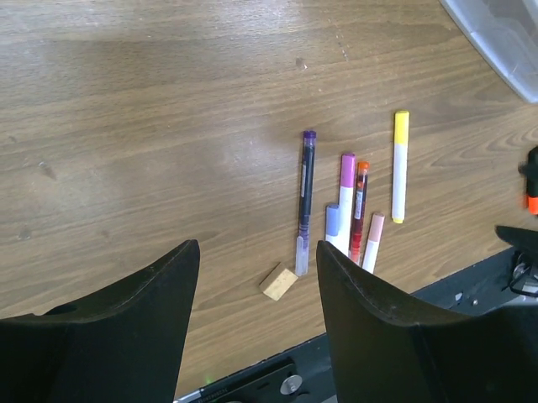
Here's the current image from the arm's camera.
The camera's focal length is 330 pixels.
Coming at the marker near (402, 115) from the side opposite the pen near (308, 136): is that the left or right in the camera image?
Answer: right
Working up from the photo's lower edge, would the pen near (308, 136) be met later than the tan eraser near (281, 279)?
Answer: yes
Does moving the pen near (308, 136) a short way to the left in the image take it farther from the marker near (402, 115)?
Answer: yes
